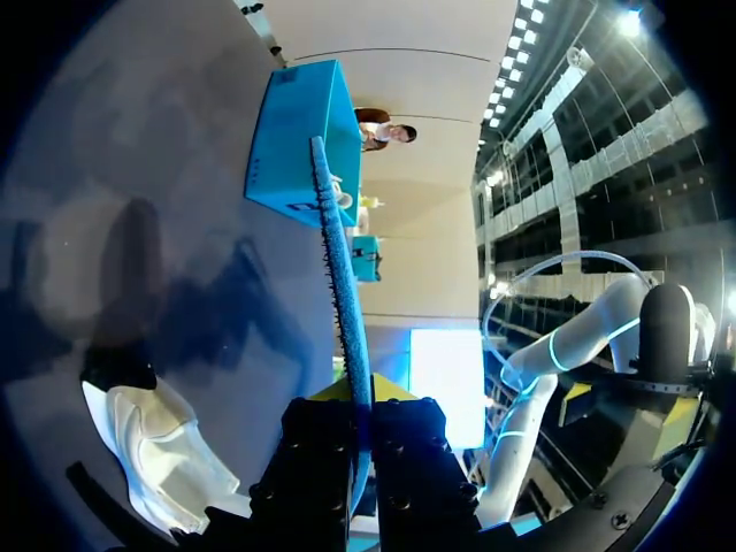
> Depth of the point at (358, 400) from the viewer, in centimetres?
about 7.5 cm
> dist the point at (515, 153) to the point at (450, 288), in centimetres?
about 525.0 cm
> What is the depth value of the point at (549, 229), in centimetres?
about 408.0 cm
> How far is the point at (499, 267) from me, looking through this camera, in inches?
about 236.8 in
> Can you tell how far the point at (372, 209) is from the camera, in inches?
about 101.8 in
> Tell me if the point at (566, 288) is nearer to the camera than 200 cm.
no
